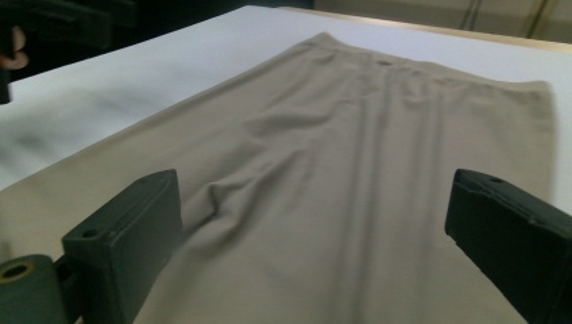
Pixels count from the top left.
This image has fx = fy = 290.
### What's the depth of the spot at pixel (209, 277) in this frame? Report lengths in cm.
It's roughly 14.9 centimetres from the lens.

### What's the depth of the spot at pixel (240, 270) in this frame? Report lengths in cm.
Around 15.2 centimetres.

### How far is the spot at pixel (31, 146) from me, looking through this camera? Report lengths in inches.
Somewhere near 10.0 inches.

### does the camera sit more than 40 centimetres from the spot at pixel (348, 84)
No

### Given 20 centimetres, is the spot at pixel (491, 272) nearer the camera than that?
Yes

